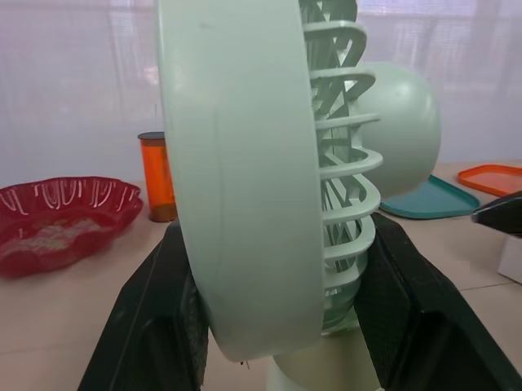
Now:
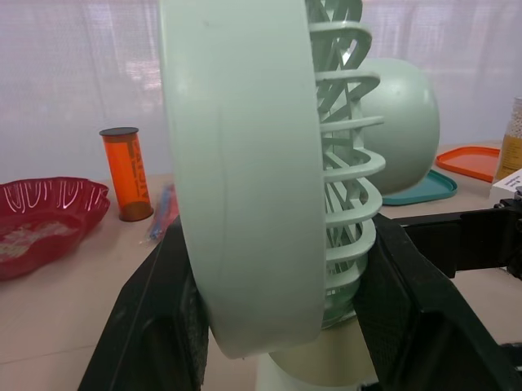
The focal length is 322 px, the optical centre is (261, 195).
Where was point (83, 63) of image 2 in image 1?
[116, 70]
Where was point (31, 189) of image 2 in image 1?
[66, 187]
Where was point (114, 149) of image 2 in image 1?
[150, 152]
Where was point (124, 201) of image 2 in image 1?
[155, 202]
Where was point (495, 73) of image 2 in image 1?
[514, 90]
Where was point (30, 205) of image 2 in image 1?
[65, 202]
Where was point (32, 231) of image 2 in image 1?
[66, 227]
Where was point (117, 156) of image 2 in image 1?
[152, 159]
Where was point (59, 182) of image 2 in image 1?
[93, 181]
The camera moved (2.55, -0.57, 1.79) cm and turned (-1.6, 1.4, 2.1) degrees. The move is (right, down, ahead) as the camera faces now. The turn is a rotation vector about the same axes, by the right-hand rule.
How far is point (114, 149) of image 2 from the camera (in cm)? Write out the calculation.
In image 1: (150, 152)
Lens distortion: small
Without the rotation = (150, 152) rotated by (1.6, -1.4, -2.1) degrees = (139, 147)
Shift in x = 139 - 114 = 25 px
Pixels from centre = 139 - 261 = -122 px
Depth = (focal length * move right - pixels from centre * move ahead) / shift = (322 * 2.55 - (-122) * 1.79) / 25 = (821.1 - (-218.38)) / 25 = 1039.48 / 25 = 41.6 cm
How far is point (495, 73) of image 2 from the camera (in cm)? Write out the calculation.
In image 1: (514, 90)
Lens distortion: small
Without the rotation = (514, 90) rotated by (1.6, -1.4, -2.1) degrees = (500, 73)
Shift in x = 500 - 495 = 5 px, too small to triangulate
Depth: about 80.8 cm
